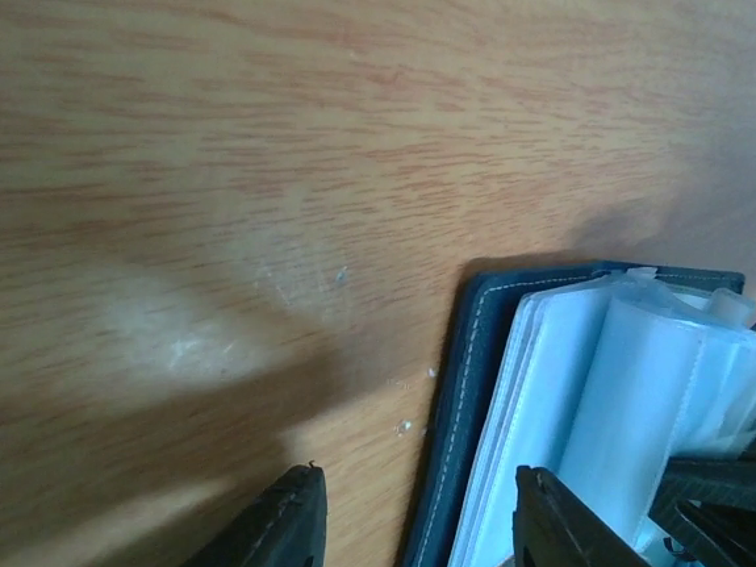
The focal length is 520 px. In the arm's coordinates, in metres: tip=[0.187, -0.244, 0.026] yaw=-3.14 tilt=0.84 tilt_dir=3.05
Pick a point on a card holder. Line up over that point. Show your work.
Card holder: at (492, 295)
Spot straight below the gripper: (350, 442)
Error right in the picture ≈ 0.038 m
Error up in the picture ≈ 0.022 m
Picture right, in the arm's axes = (cos(yaw), sin(yaw)) = (cos(-3.14), sin(-3.14)) = (-1.000, -0.002)
Picture up, in the arm's axes = (-sin(yaw), cos(yaw)) = (0.002, -1.000)
Move = error right · picture right + error up · picture up = 0.038 · (-1.000, -0.002) + 0.022 · (0.002, -1.000) = (-0.038, -0.022) m
Goal = tip + move = (0.187, -0.244) + (-0.038, -0.022) = (0.149, -0.266) m
Distance to move = √((-0.038)² + (-0.022)²) = 0.044 m
Lined up before moving (within 0.02 m)? 0.044 ≥ 0.02, so no
